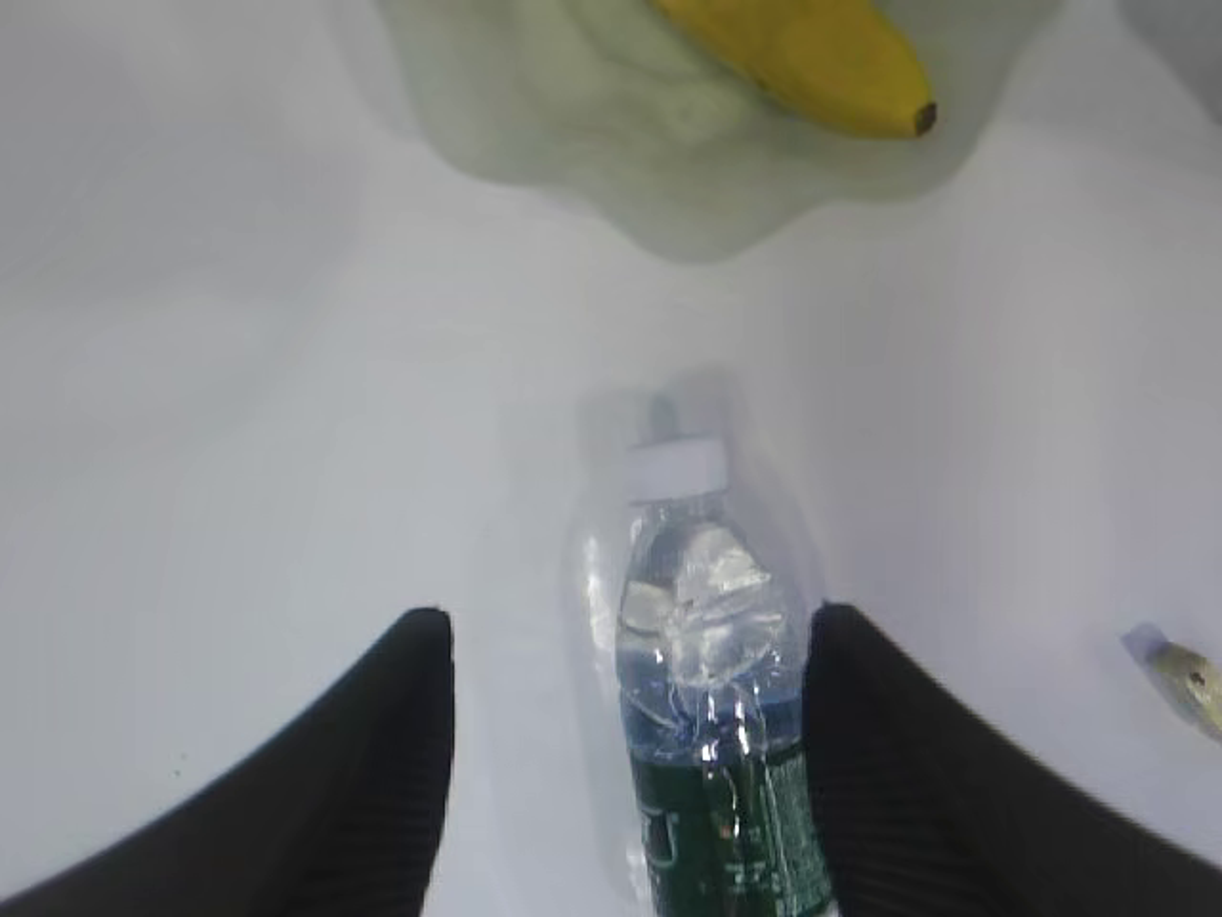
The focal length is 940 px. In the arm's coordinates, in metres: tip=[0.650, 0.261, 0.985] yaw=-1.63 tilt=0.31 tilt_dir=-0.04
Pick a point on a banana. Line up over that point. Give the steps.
Banana: at (829, 58)
Where the gripper would land: (626, 487)
Gap right in the image ≈ 0.057 m
Gap up in the image ≈ 0.130 m
Image right, in the arm's axes = (cos(yaw), sin(yaw)) = (cos(-1.63), sin(-1.63)) = (-0.059, -0.998)
Image up, in the arm's axes = (-sin(yaw), cos(yaw)) = (0.998, -0.059)
Move = gap right × image right + gap up × image up = 0.057 × (-0.059, -0.998) + 0.130 × (0.998, -0.059) = (0.126, -0.065) m
New position = tip + move = (0.650, 0.261) + (0.126, -0.065) = (0.776, 0.196) m
Length of the move = √(0.126² + (-0.065)²) = 0.142 m
Already lined up (within 0.02 m)? 0.142 ≥ 0.02, so no
